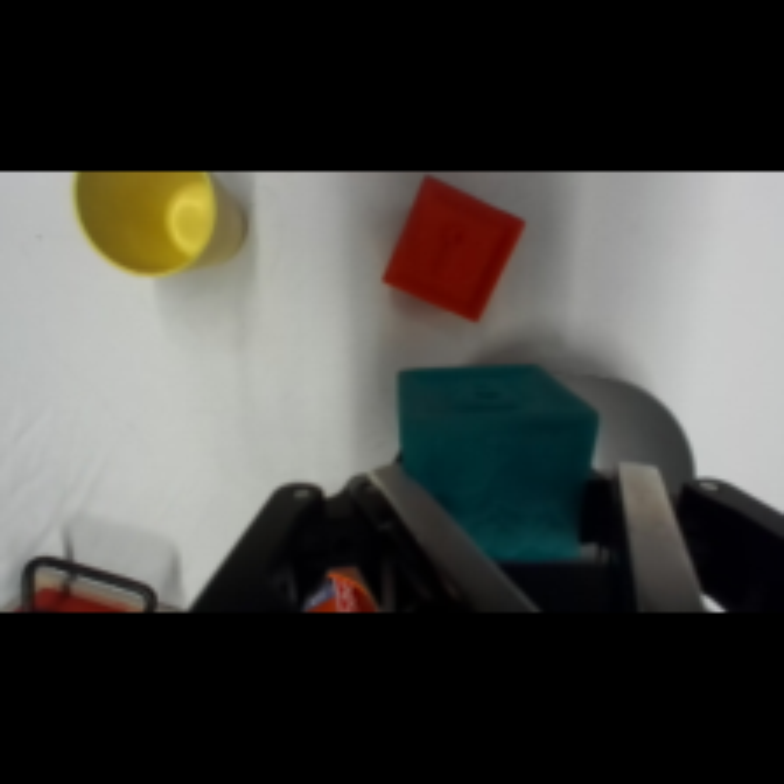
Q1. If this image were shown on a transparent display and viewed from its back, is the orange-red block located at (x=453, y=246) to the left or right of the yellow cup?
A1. left

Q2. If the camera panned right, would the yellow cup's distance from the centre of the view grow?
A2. yes

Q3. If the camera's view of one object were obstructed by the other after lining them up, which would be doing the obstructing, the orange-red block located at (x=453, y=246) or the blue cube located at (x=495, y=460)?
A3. the blue cube

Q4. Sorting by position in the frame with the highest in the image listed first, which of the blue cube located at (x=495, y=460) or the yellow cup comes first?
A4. the yellow cup

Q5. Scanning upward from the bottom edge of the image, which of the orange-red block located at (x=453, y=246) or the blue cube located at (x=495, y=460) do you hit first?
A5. the blue cube

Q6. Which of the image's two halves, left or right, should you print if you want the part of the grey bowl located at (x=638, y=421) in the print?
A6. right

